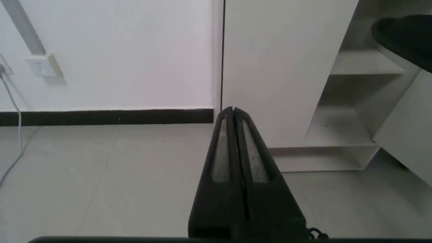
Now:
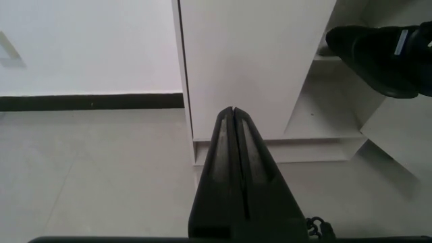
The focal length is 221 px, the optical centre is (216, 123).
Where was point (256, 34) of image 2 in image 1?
[285, 52]
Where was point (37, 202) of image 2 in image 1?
[72, 207]
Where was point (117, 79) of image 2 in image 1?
[147, 95]
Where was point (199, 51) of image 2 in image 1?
[236, 66]
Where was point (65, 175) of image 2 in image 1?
[97, 183]
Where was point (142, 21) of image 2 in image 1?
[175, 44]
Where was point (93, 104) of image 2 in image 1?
[122, 119]
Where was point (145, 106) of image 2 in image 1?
[169, 122]
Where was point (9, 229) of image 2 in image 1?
[47, 232]
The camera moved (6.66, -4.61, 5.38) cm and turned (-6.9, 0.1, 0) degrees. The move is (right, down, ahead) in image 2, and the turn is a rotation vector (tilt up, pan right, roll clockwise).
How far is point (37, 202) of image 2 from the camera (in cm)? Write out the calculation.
Same point in image 1: (72, 207)
Lens distortion: small
With the camera's turn undone = (72, 207) rotated by (6.9, -0.1, 0) degrees = (77, 178)
Disparity in x = 77 − 37 = 40 px
Pixels from centre = 77 − 216 = -139 px
Depth = (focal length × move right − pixels from centre × move ahead) / disparity = (221 × 6.66 − (-139) × 5.38) / 40 = (1471.86 − (-747.82)) / 40 = 2219.68 / 40 = 55.5 cm
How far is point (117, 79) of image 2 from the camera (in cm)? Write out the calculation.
Same point in image 1: (147, 95)
Lens distortion: small
With the camera's turn undone = (147, 95) rotated by (6.9, -0.1, 0) degrees = (145, 67)
Disparity in x = 145 − 117 = 28 px
Pixels from centre = 145 − 216 = -71 px
Depth = (focal length × move right − pixels from centre × move ahead) / disparity = (221 × 6.66 − (-71) × 5.38) / 28 = (1471.86 − (-381.98)) / 28 = 1853.84 / 28 = 66.2 cm
